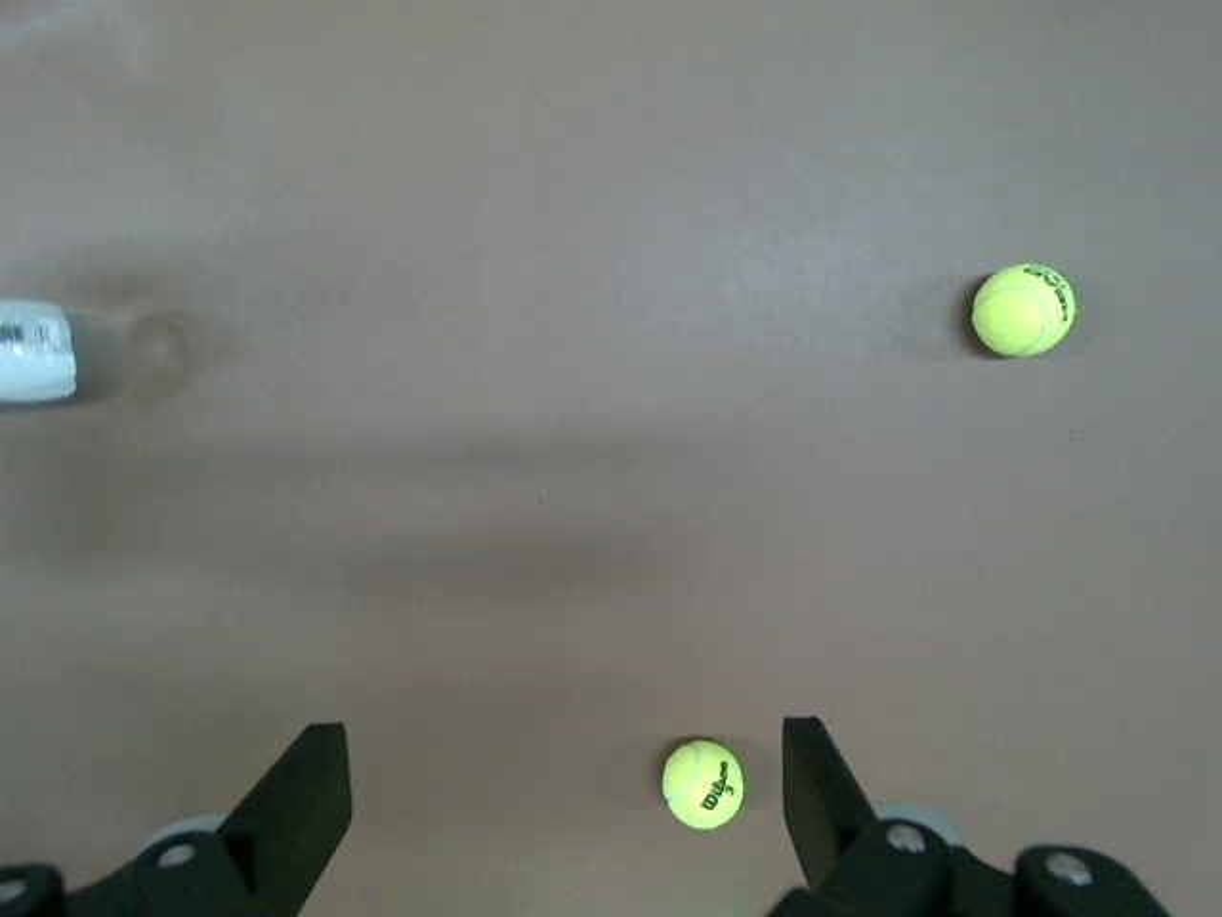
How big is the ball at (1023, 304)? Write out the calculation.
True span ≈ 6.5 cm
Endpoints: (1023, 264), (1023, 356)
Span in the image = 356 - 264 = 92 px
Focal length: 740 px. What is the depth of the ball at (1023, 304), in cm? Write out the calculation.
Distance = focal length × true span / span in the image = 740 × 6.5 / 92 = 52.3 cm
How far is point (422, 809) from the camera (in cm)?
68.6
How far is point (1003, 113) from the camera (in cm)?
54.5
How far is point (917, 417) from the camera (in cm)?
58.9
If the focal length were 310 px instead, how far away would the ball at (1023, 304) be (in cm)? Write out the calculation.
Distance = focal length × true span / span in the image = 310 × 6.5 / 92 = 21.9 cm
